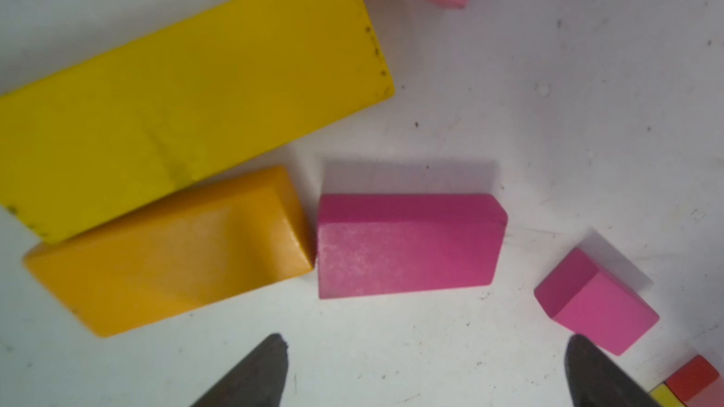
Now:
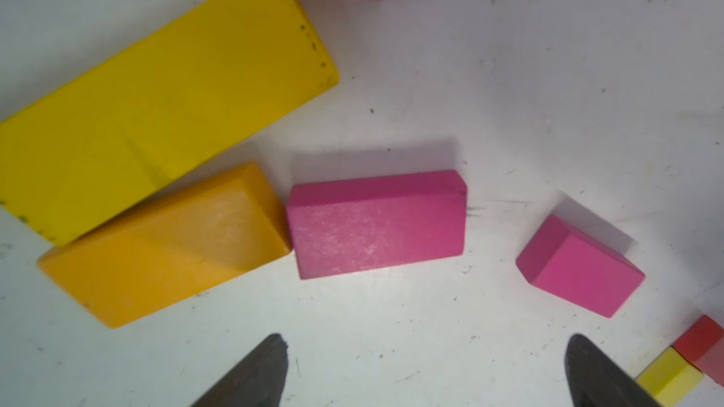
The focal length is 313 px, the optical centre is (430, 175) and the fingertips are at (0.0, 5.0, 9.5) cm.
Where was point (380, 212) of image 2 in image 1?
[414, 234]
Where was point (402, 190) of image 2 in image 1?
[440, 212]
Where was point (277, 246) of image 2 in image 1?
[298, 261]
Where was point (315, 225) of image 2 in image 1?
[345, 243]
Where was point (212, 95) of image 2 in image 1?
[254, 92]
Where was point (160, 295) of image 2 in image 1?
[160, 305]
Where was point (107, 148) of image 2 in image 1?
[124, 139]
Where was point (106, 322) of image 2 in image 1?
[95, 331]
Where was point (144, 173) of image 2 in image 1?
[164, 171]
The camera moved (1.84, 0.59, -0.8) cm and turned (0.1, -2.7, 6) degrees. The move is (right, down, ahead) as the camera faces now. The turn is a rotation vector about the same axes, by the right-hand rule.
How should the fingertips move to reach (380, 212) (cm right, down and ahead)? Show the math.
Match in image 1: (414, 234)
Lens distortion: small
Without the rotation = (414, 234) rotated by (-0.1, 2.7, -6) degrees = (435, 235)
Parallax in x = 435 - 380 = 55 px
Pixels from centre = 435 - 430 = 5 px
Depth = (focal length * move right - pixels from centre * move ahead) / parallax = (313 * 1.84 - 5 * (-0.8)) / 55 = (575.92 - (-4)) / 55 = 579.92 / 55 = 10.5 cm
Right of the camera = (x - centre x) * depth / focal length = (380 - 430) * 10.5 / 313 = -1.7 cm
Down from the camera = (y - centre y) * depth / focal length = (212 - 175) * 10.5 / 313 = 1.2 cm
Offset = (right, down, depth) - fingertips = (-1.7, 1.2, 10.5) - (0.0, 5.0, 9.5) = (-1.7, -3.8, 1.0) cm
Between the fingers? no
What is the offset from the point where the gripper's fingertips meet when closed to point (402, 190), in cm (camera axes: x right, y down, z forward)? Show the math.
Match in image 1: (440, 212)
Lens distortion: small
Without the rotation = (440, 212) rotated by (-0.1, 2.7, -6) degrees = (459, 211)
Parallax in x = 459 - 402 = 57 px
Pixels from centre = 459 - 430 = 29 px
Depth = (focal length * move right - pixels from centre * move ahead) / parallax = (313 * 1.84 - 29 * (-0.8)) / 57 = (575.92 - (-23.2)) / 57 = 599.12 / 57 = 10.5 cm
Right of the camera = (x - centre x) * depth / focal length = (402 - 430) * 10.5 / 313 = -0.9 cm
Down from the camera = (y - centre y) * depth / focal length = (190 - 175) * 10.5 / 313 = 0.5 cm
Offset = (right, down, depth) - fingertips = (-0.9, 0.5, 10.5) - (0.0, 5.0, 9.5) = (-0.9, -4.5, 1.0) cm
Between the fingers? no
